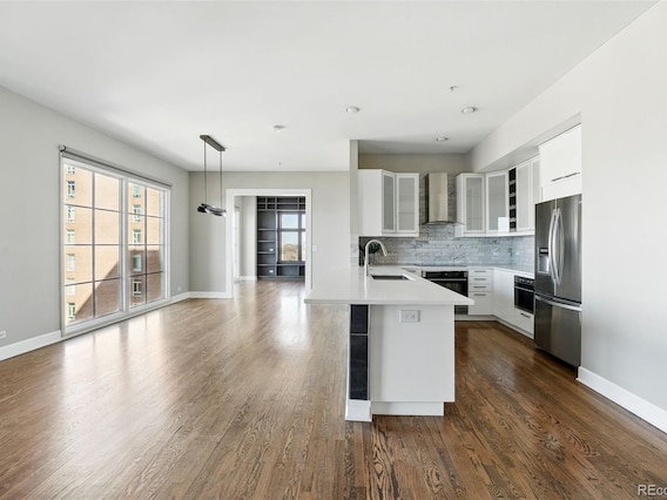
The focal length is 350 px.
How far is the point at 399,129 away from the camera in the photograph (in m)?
4.76

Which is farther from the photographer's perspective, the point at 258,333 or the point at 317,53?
the point at 258,333

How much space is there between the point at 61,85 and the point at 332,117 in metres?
2.78

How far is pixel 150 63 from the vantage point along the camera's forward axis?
3036 mm

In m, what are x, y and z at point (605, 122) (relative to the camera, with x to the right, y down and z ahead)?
(2.09, -0.98, 2.69)

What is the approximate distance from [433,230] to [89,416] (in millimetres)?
5045

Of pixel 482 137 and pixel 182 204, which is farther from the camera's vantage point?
pixel 182 204

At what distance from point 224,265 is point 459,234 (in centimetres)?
488

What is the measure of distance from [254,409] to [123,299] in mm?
4208

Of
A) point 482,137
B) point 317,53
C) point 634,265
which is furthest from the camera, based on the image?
point 482,137

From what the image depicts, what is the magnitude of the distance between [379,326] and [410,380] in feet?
1.36

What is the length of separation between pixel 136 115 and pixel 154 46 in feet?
5.95

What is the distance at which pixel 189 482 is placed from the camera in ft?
5.66

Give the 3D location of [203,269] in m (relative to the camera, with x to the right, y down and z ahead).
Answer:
(-2.83, 0.43, 7.79)

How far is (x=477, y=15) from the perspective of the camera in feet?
7.74

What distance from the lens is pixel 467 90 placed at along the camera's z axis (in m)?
3.54

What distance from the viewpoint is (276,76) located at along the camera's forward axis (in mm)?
3274

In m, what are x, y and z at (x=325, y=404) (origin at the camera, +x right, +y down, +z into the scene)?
(-0.05, 1.12, 2.57)

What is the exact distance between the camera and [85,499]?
1621 mm

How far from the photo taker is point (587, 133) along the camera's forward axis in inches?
113

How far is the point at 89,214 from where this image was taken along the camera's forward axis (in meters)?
4.92

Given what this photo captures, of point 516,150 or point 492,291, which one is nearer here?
point 516,150

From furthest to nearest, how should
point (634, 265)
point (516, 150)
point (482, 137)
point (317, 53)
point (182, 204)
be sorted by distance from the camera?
1. point (182, 204)
2. point (482, 137)
3. point (516, 150)
4. point (317, 53)
5. point (634, 265)
